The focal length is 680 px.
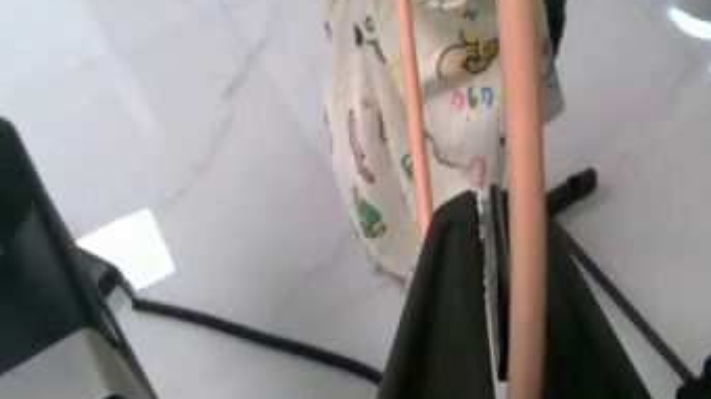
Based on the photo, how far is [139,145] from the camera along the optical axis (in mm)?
1408

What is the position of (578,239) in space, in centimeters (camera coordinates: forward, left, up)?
(120.2, -40.7, -7.2)

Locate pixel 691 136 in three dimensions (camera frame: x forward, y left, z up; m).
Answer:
(1.283, -0.663, 0.126)

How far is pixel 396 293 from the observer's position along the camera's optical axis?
1192mm

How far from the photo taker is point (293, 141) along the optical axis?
1.383m

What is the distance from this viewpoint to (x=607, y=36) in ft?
4.724

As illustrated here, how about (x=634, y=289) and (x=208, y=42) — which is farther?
(x=208, y=42)

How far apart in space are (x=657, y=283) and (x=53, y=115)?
123.2 centimetres

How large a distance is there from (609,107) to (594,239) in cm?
31.1

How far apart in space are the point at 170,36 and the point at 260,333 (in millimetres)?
745

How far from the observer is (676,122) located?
1.306 m

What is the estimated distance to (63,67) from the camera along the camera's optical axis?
1.535m

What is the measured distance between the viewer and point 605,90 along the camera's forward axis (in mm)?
1367

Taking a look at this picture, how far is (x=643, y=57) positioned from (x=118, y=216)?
1.109 m

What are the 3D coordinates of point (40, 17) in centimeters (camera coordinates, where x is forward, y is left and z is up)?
(162.4, 70.5, 40.9)

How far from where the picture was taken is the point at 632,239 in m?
1.185

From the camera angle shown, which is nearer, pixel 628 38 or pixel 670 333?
pixel 670 333

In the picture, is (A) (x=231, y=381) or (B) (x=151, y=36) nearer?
(A) (x=231, y=381)

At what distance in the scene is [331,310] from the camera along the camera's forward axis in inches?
46.72

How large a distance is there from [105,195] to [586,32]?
1048 millimetres

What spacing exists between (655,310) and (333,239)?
585 mm
